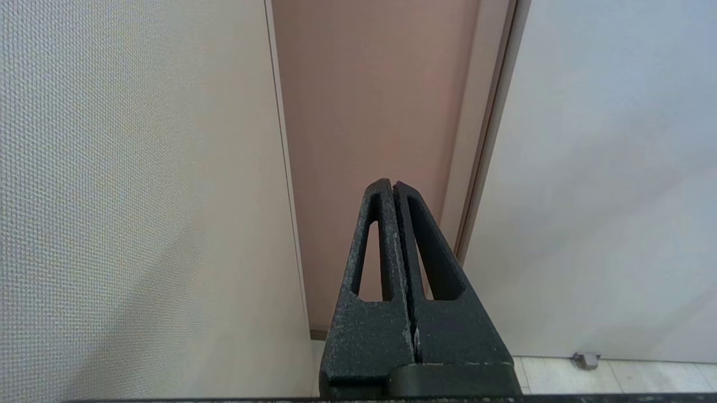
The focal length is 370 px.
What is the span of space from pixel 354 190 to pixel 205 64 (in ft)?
1.26

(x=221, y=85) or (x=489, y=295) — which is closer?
(x=221, y=85)

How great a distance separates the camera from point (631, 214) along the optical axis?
554 millimetres

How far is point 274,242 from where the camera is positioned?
53.4 cm

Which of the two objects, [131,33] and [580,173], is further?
[580,173]

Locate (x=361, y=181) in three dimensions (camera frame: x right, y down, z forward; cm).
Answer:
(0.5, -4.8, 64.9)

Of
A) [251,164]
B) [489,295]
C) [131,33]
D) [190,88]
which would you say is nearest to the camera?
[131,33]

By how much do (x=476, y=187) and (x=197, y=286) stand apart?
0.43 metres

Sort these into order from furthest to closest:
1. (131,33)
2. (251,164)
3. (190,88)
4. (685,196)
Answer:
(685,196)
(251,164)
(190,88)
(131,33)

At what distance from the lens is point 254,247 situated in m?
0.45

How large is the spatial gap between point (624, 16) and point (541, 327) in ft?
1.86

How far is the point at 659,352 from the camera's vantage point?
755mm

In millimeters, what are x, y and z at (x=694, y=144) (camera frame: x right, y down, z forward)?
(448, -85, 478)

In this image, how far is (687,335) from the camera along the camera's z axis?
0.72 metres

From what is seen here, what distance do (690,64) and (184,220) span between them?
1.877ft

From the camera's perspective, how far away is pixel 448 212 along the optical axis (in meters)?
0.64

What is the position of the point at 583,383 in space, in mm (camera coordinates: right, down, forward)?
(493, 386, 790)

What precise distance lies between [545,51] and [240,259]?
431 millimetres

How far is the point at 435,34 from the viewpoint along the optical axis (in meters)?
0.50

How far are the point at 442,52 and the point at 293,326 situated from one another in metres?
0.53

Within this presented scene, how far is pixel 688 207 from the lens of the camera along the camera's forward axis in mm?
538

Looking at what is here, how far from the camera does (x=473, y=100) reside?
52.9cm
